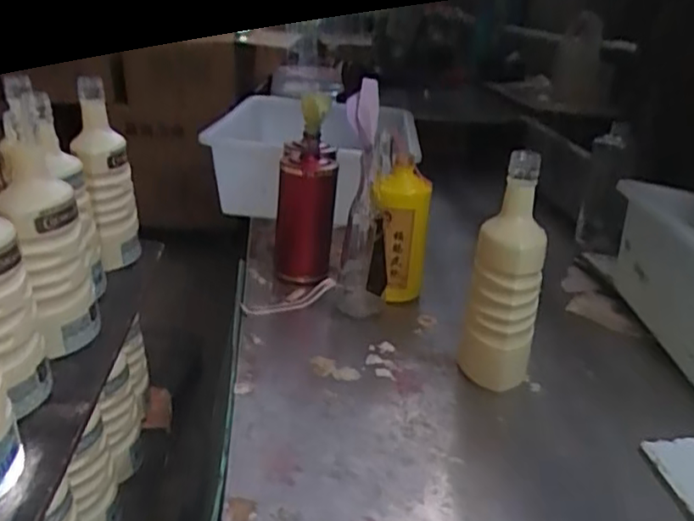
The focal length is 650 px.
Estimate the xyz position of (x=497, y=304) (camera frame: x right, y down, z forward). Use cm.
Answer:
(15.4, 4.5, 66.4)

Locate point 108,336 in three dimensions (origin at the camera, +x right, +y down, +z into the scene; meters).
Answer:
(-0.256, 0.081, 0.695)

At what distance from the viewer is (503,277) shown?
0.644 m

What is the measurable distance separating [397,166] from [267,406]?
0.296 meters

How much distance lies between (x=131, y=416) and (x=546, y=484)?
1.754ft

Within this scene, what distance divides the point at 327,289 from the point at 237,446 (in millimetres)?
279

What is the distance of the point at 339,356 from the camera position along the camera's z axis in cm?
72.4

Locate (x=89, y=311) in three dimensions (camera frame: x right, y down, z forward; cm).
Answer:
(-26.7, 5.3, 67.2)

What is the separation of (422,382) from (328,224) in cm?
22.2

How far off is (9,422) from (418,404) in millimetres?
375

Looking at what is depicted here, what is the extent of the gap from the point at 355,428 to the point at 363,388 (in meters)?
0.071

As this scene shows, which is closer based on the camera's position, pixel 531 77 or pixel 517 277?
pixel 517 277

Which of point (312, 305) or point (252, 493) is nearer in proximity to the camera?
point (252, 493)

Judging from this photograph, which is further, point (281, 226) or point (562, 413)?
point (281, 226)

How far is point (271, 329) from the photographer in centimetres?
78.4

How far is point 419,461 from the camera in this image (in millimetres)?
593

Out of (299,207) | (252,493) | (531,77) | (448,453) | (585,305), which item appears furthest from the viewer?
(531,77)

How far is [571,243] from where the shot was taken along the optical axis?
0.996m

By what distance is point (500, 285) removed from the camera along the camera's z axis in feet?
2.139

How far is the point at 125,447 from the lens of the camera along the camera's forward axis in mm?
828

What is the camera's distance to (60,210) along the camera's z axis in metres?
0.595

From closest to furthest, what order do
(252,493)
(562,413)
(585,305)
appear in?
(252,493) → (562,413) → (585,305)

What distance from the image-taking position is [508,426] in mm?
649
